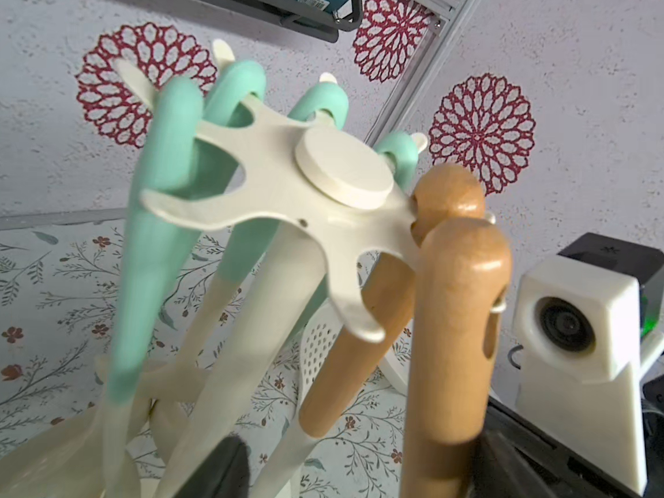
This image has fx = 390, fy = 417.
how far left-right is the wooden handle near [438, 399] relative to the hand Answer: Right: 1.4 cm
